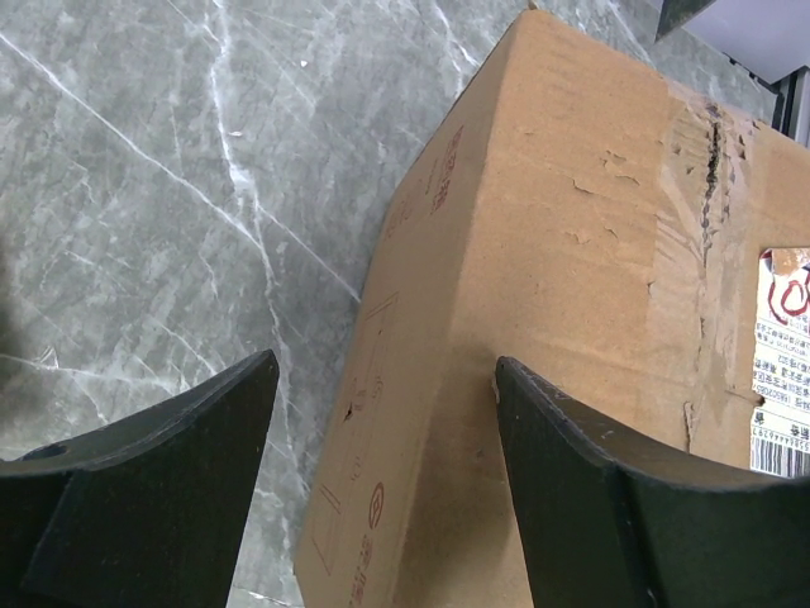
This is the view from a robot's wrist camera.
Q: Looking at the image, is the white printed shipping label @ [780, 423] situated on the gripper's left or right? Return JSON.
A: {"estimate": "right"}
